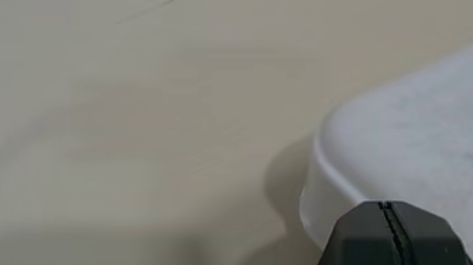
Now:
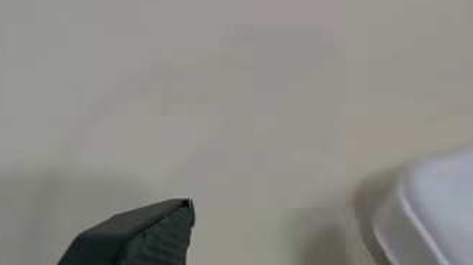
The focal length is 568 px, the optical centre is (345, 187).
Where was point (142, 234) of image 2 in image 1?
on the gripper
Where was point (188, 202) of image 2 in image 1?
on the gripper
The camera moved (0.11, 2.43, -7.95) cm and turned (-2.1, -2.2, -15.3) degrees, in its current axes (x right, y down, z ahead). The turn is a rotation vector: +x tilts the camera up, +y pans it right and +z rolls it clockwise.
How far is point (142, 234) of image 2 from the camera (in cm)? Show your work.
Same point in image 1: it moves with the camera, so can't triangulate
Depth ~ 8.0 cm
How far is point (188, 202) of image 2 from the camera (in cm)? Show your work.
Same point in image 1: it moves with the camera, so can't triangulate
Depth ~ 10.4 cm
